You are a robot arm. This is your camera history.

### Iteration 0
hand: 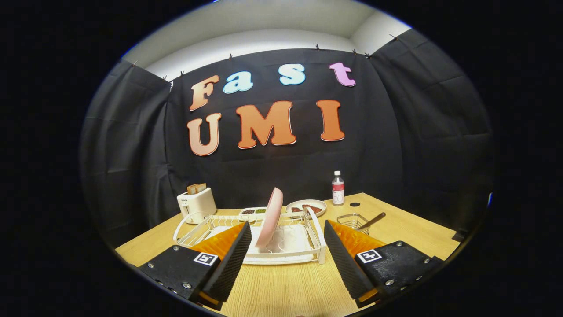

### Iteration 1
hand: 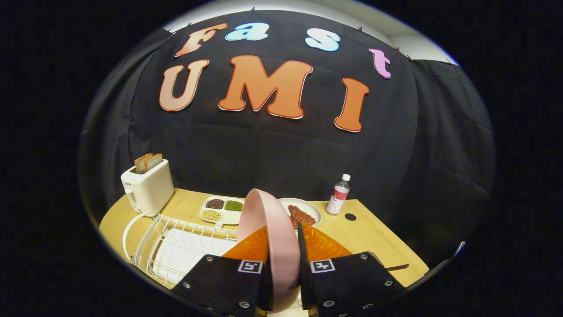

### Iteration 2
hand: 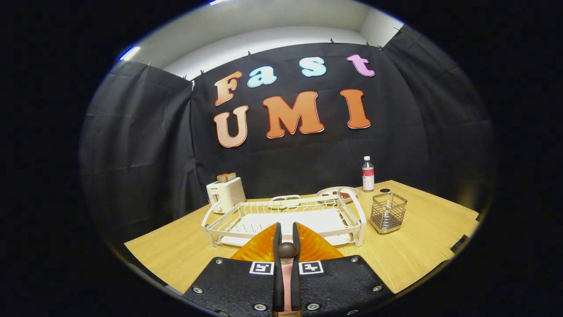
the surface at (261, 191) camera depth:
0.891 m.
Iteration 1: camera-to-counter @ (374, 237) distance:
0.379 m.
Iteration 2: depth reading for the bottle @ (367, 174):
0.591 m.
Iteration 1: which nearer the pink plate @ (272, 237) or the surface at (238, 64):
The pink plate @ (272, 237).
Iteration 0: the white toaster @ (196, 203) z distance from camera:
0.507 m.
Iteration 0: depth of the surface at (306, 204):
0.723 m.
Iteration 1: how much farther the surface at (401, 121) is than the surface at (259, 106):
0.095 m.
